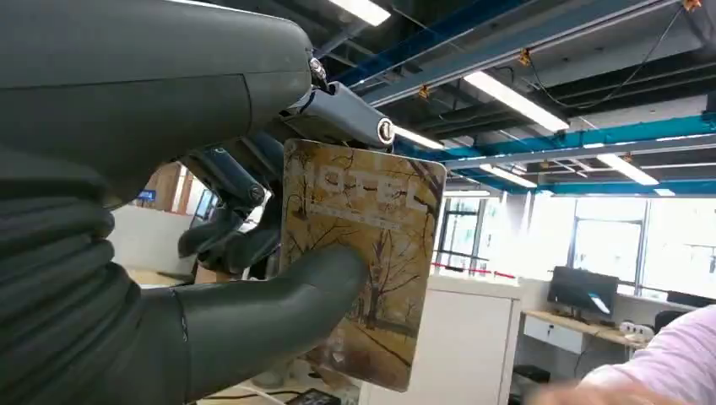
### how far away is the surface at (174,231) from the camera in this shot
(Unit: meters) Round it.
As far as I can tell, the surface at (174,231) is 1.4 m from the camera.

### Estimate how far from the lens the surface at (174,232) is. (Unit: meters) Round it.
From the lens, the surface at (174,232) is about 1.4 m away.

